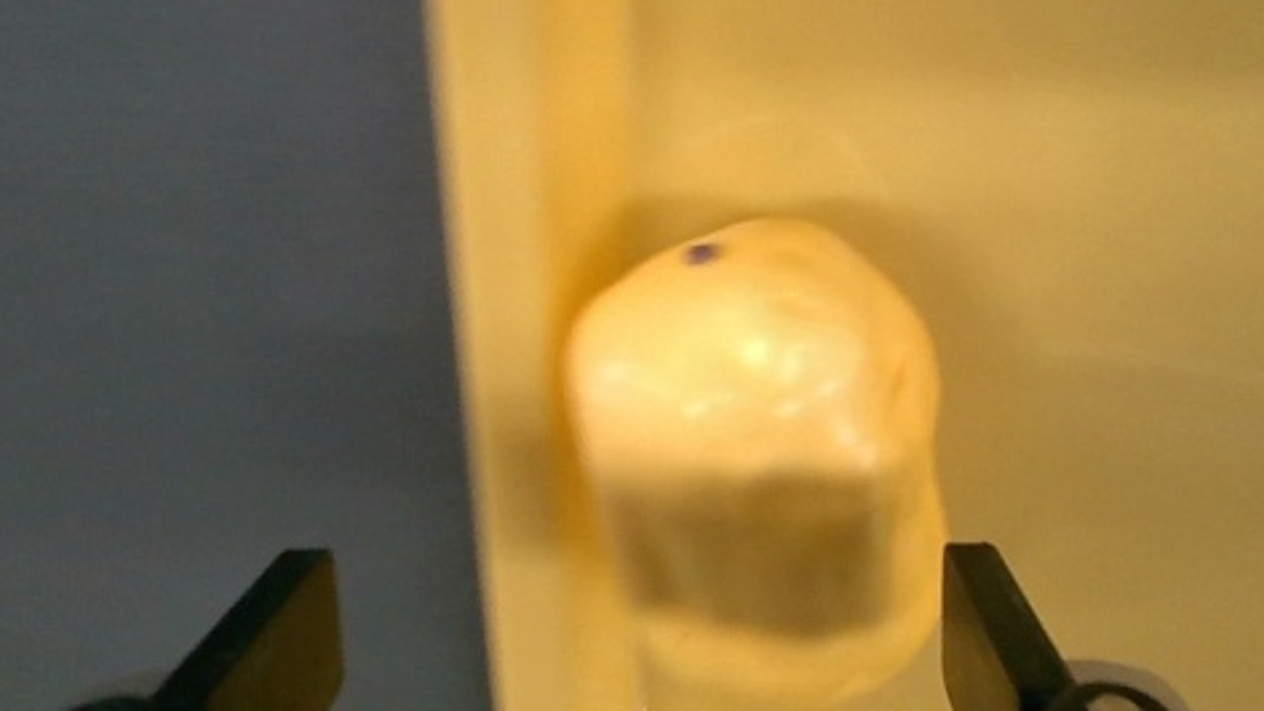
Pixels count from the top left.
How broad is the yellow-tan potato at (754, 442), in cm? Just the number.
5.7

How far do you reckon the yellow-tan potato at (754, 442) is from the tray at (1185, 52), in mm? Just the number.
94

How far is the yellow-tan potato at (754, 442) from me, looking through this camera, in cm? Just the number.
15.5

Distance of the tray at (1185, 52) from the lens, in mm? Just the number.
167

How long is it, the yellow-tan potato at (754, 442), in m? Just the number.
0.081

